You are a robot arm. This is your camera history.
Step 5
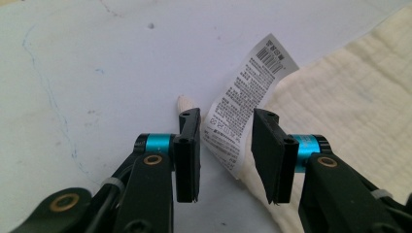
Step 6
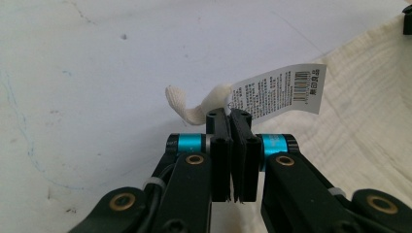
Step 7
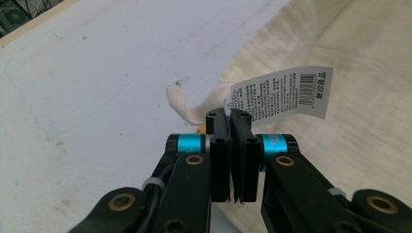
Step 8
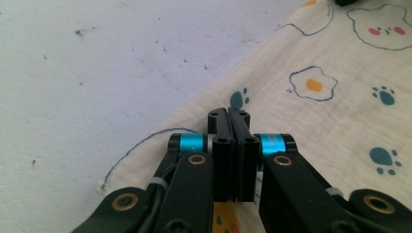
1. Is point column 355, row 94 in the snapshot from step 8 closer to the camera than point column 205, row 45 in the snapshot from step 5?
yes
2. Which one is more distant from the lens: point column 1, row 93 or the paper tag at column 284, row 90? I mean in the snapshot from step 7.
point column 1, row 93
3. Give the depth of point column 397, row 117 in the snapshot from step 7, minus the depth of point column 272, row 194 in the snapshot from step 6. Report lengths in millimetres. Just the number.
71
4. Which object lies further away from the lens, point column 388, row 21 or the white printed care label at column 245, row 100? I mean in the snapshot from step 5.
point column 388, row 21
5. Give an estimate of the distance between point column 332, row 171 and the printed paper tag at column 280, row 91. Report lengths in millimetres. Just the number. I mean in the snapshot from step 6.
87
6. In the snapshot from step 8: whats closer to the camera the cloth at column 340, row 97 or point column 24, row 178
point column 24, row 178
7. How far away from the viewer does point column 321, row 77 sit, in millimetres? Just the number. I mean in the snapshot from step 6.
131
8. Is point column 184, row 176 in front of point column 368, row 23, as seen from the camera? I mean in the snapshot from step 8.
yes
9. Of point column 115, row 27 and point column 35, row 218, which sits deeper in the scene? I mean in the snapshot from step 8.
point column 115, row 27
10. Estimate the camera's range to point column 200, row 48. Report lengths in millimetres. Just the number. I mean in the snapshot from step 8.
146
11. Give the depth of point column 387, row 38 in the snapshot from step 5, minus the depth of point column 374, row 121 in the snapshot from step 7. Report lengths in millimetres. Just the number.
40
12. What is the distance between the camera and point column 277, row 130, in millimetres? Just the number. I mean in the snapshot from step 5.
81
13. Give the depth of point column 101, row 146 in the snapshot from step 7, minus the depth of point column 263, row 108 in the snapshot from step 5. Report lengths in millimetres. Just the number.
26
